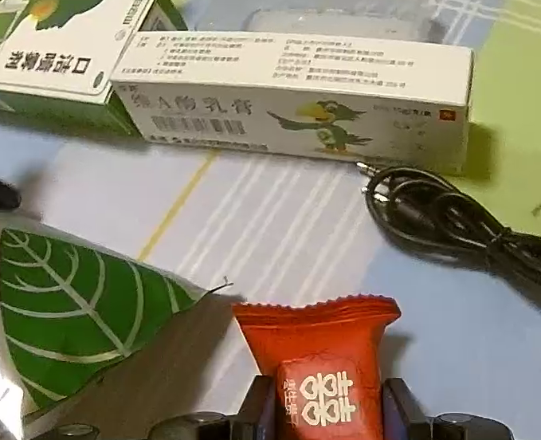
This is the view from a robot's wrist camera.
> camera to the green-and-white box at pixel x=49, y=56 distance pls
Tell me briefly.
Maybe 23.7 cm.
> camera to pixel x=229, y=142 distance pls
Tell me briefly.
Maybe 22.7 cm.
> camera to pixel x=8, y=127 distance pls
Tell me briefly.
Maybe 27.1 cm.
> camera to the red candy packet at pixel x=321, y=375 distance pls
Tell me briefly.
Maybe 13.9 cm.
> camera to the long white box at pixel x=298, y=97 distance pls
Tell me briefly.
Maybe 19.1 cm.
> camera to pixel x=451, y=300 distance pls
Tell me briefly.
Maybe 18.1 cm.
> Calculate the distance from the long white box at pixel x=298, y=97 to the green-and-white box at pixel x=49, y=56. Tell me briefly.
About 11.7 cm, straight-line.
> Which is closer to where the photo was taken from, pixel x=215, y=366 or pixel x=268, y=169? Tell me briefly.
Pixel x=215, y=366, by the look of it.
